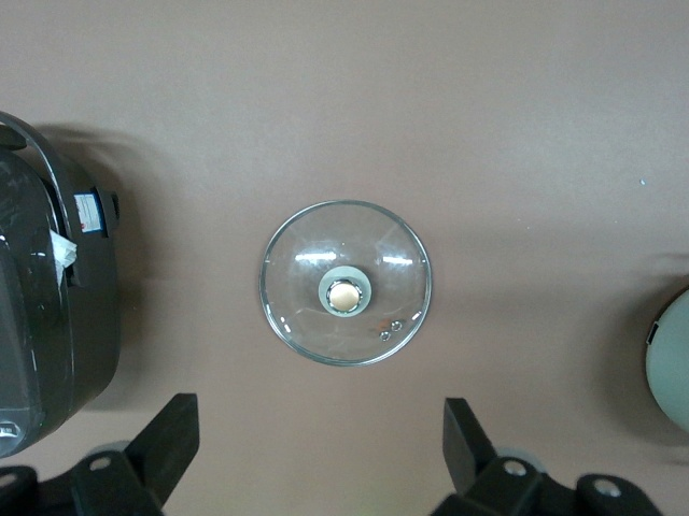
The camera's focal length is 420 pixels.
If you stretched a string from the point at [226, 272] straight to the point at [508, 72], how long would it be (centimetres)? The direct distance between the point at [226, 272] and the point at [508, 72] works out to 46.6 centimetres.
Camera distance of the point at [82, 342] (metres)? In camera coordinates, the point at [82, 342] has a depth of 0.481 metres.
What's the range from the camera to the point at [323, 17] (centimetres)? The range from the camera to the point at [323, 17] is 53.1 centimetres.
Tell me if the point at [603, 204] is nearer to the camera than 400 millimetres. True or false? false
